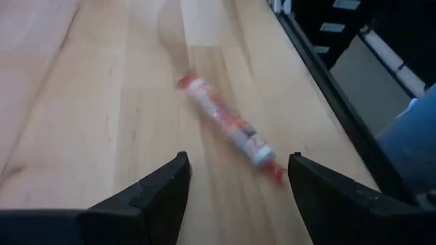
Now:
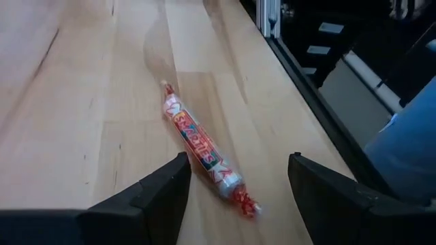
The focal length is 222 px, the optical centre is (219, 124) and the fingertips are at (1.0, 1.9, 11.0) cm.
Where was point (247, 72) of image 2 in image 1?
[255, 48]
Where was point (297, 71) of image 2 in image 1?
[307, 49]
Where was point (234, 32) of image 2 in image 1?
[244, 7]
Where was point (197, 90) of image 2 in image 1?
[206, 64]
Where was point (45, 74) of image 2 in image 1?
[70, 48]
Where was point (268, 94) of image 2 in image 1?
[276, 72]
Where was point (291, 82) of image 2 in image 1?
[301, 61]
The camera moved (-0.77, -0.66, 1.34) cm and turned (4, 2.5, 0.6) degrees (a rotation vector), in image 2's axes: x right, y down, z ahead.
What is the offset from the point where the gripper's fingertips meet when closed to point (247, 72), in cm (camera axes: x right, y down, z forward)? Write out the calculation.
Match in image 1: (255, 48)
Lens distortion: small
Without the rotation = (255, 48) rotated by (-4, -2.5, -0.6) degrees = (244, 65)
Disparity in y = 65 - 72 = -7 px, too small to triangulate
Estimated depth: about 17.2 cm
Right of the camera = (x - centre x) * depth / focal length = (247 - 219) * 17.2 / 222 = 2.2 cm
Down from the camera = (y - centre y) * depth / focal length = (72 - 124) * 17.2 / 222 = -4.0 cm
Offset = (right, down, depth) - fingertips = (2.2, -4.0, 17.2) - (1.0, 1.9, 11.0) = (1.2, -5.9, 6.2) cm
If I closed now, would that point be between the fingertips? no
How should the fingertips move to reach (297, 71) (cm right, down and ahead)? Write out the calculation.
Match in image 1: (307, 49)
Lens distortion: small
Without the rotation = (307, 49) rotated by (-4, -2.5, -0.6) degrees = (294, 66)
Disparity in y = 66 - 71 = -5 px, too small to triangulate
Estimated depth: about 18.3 cm
Right of the camera = (x - centre x) * depth / focal length = (297 - 219) * 18.3 / 222 = 6.4 cm
Down from the camera = (y - centre y) * depth / focal length = (71 - 124) * 18.3 / 222 = -4.4 cm
Offset = (right, down, depth) - fingertips = (6.4, -4.4, 18.3) - (1.0, 1.9, 11.0) = (5.4, -6.3, 7.3) cm
If I closed now, would that point be between the fingertips? no
